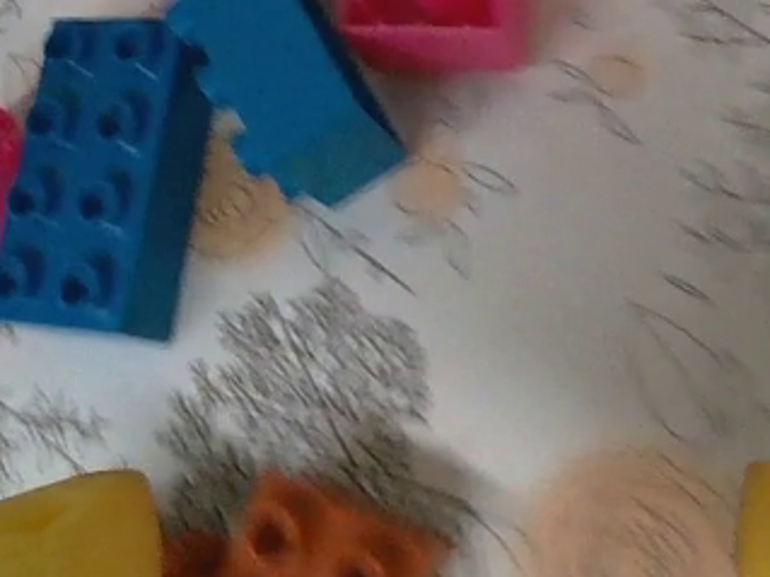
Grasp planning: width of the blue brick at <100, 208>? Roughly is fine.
3 centimeters

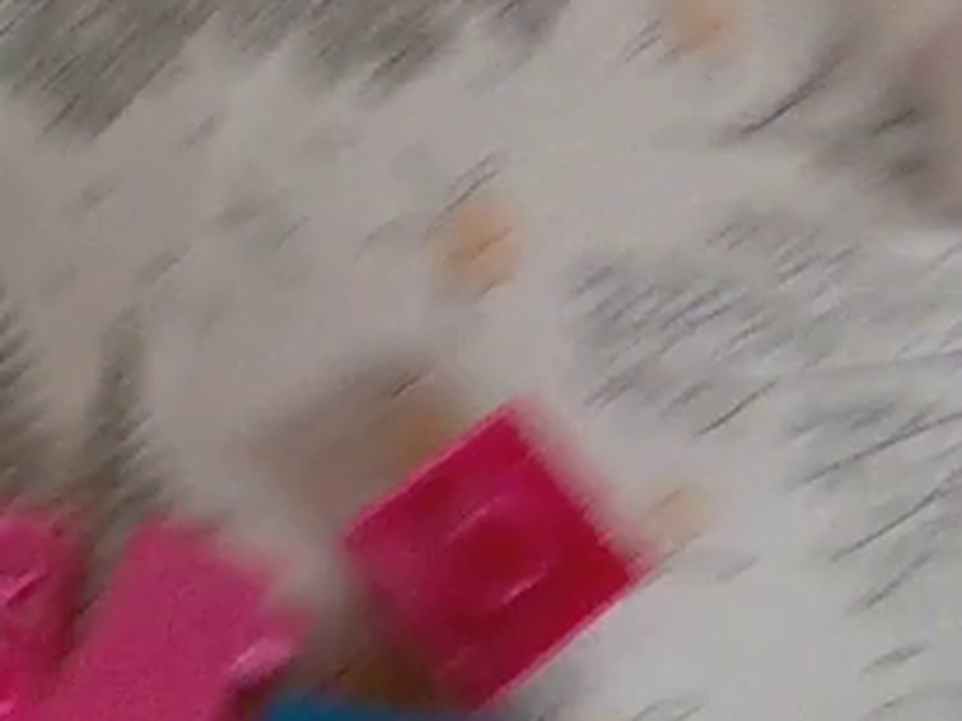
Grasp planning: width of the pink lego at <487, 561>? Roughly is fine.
3 centimeters

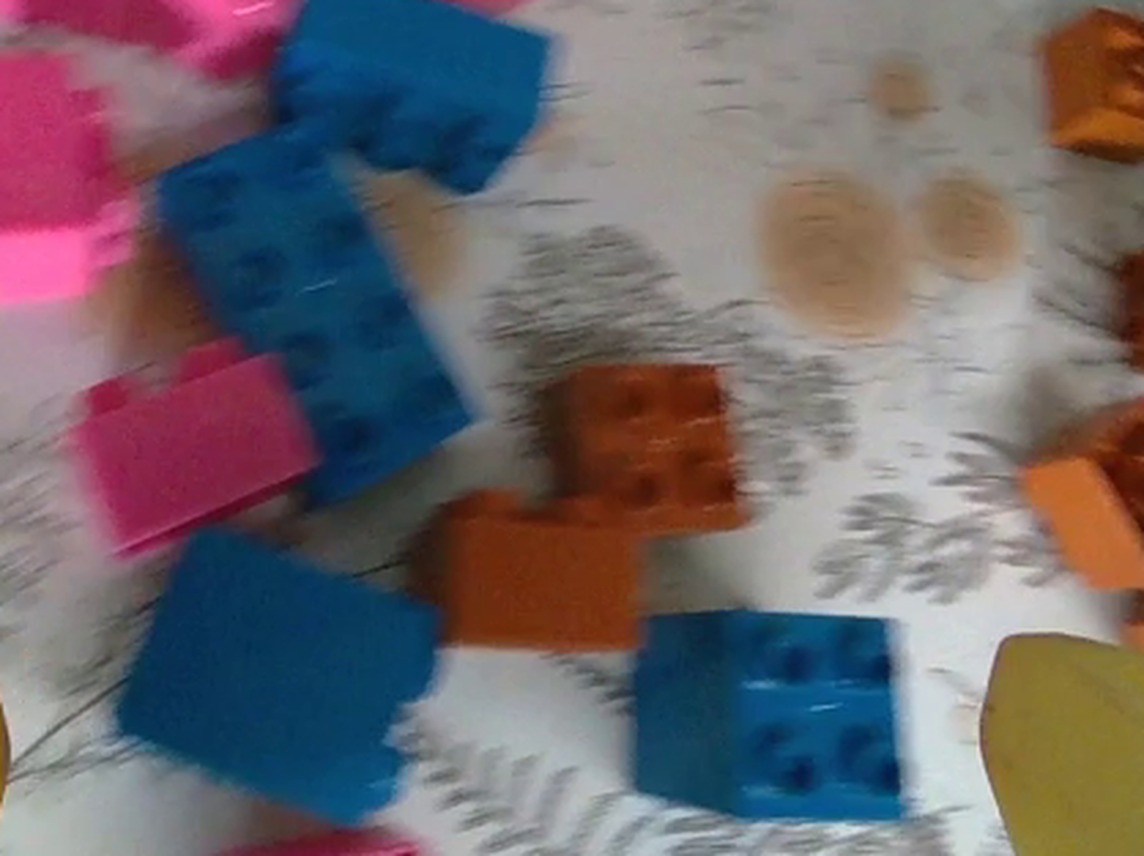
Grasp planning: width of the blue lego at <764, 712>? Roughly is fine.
3 centimeters

